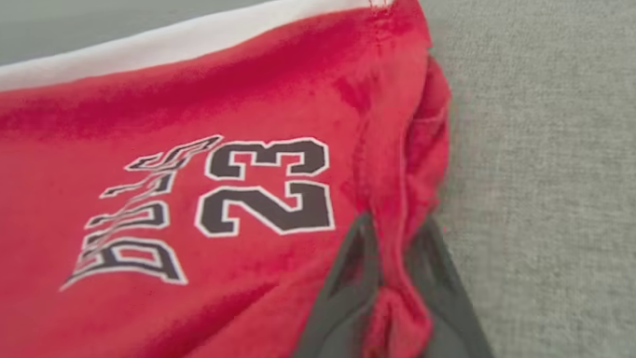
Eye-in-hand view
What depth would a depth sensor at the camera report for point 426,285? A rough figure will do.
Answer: 76 mm
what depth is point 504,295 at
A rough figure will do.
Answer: 88 mm
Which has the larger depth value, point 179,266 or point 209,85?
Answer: point 209,85
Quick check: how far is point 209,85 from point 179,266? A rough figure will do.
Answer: 67 mm
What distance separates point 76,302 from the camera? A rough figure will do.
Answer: 102 mm
